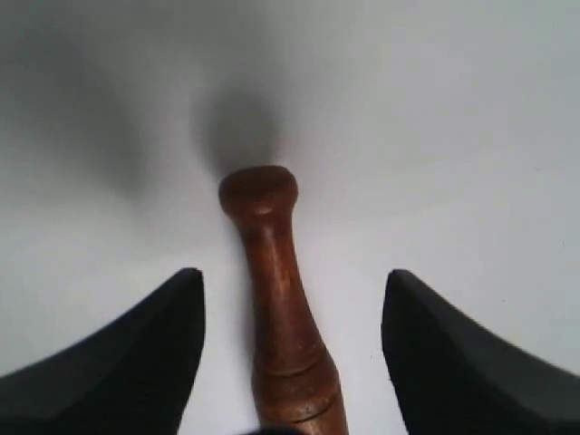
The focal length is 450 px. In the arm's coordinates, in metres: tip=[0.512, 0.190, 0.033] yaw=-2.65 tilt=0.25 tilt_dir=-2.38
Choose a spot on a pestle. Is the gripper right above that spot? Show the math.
Pestle: at (282, 317)
Going straight down, the gripper lands at: (276, 286)
Gap right in the picture ≈ 0.002 m
Gap up in the picture ≈ -0.010 m
Picture right, in the arm's axes = (cos(yaw), sin(yaw)) = (cos(-2.65), sin(-2.65)) = (-0.882, -0.472)
Picture up, in the arm's axes = (-sin(yaw), cos(yaw)) = (0.472, -0.882)
Move = gap right × picture right + gap up × picture up = 0.002 × (-0.882, -0.472) + (-0.010) × (0.472, -0.882) = (-0.006, 0.008) m
Target = tip + move = (0.512, 0.190) + (-0.006, 0.008) = (0.506, 0.198) m
Distance to move = √((-0.006)² + 0.008²) = 0.010 m
Lined up (within 0.02 m)? 0.010 < 0.02, so yes
